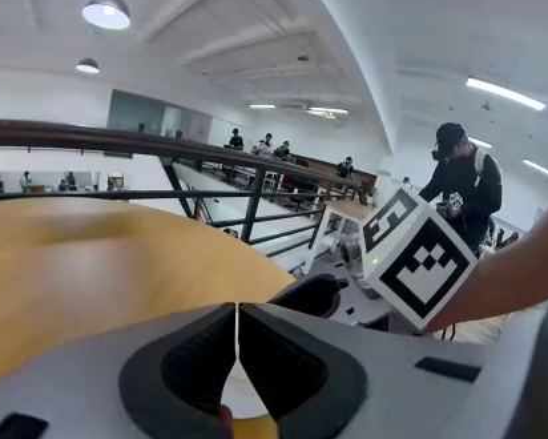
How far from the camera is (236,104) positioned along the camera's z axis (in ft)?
18.674

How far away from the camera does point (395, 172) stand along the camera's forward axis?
5548 millimetres

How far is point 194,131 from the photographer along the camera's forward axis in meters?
5.540

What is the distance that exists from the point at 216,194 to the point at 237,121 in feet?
19.372

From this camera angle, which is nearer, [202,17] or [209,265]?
[209,265]

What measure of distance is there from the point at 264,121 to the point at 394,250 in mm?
6776

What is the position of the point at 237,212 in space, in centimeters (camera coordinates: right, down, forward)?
(-79.1, -15.7, 432.2)

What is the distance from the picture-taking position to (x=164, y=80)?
173.23 inches

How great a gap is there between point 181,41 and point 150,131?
8.798ft

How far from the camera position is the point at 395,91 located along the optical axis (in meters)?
3.502

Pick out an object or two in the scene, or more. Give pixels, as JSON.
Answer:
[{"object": "person", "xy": [463, 185]}]

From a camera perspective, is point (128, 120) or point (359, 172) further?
point (359, 172)

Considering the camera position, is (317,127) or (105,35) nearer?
(105,35)

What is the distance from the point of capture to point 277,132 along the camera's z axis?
6.094 metres

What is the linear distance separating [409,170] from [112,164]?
839.8 centimetres

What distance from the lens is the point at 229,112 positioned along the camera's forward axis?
18.929 feet

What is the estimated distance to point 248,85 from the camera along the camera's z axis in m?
5.376

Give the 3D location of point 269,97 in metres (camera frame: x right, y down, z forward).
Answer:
(-0.035, -3.740, 5.595)
